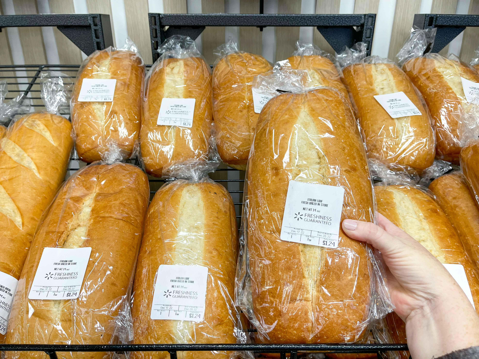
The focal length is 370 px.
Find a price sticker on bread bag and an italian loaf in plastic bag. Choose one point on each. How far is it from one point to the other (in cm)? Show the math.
Price sticker on bread bag: pixel (312, 214), depth ≈ 36.0 cm
Italian loaf in plastic bag: pixel (306, 219), depth ≈ 36.0 cm
Difference across the image ≈ 0.8 cm
Depth difference = 36.0 - 36.0 = 0.0 cm
Distance = √(difference across the image² + depth difference²) = √(0.8² + 0.0²) = 0.8 cm
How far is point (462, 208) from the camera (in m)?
0.46
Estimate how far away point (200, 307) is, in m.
0.38
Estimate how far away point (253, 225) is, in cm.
39.6
